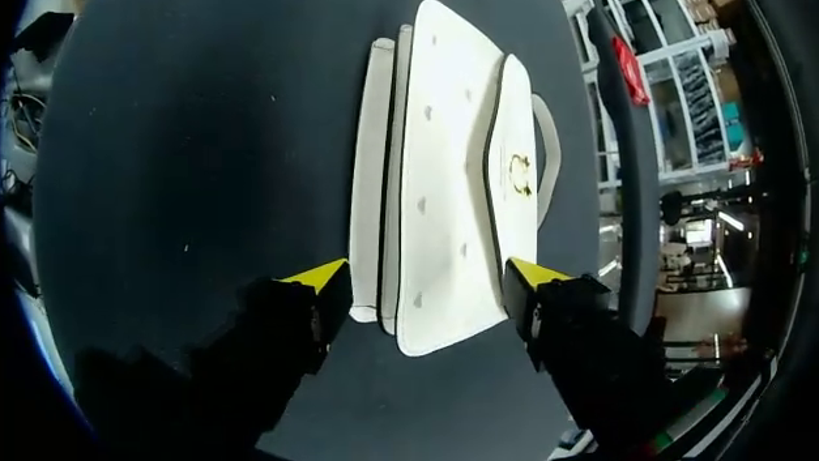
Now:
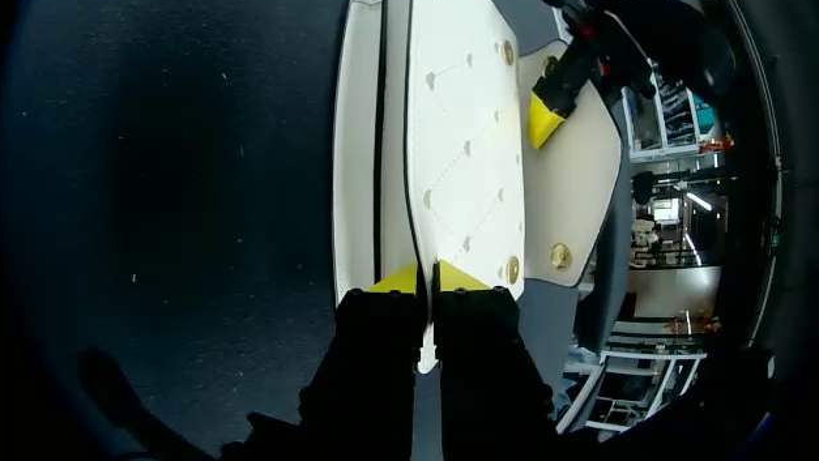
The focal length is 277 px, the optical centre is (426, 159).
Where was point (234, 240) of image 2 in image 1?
[272, 230]
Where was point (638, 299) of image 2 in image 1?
[667, 324]
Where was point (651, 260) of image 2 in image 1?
[682, 284]
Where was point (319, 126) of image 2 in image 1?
[347, 144]
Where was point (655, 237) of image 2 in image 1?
[687, 260]
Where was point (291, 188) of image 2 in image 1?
[322, 192]
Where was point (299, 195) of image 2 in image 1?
[328, 198]
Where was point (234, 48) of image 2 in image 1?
[278, 79]
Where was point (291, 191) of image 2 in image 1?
[322, 195]
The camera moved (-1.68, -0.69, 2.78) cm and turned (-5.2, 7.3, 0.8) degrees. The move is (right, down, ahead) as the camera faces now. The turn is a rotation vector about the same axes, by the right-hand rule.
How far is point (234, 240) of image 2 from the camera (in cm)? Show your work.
Match in image 1: (272, 230)
Lens distortion: too large to triangulate
Depth by eye ≈ 9.7 cm
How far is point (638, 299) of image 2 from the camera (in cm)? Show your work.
Match in image 1: (667, 324)
Lens distortion: too large to triangulate
Depth by eye ≈ 324.3 cm
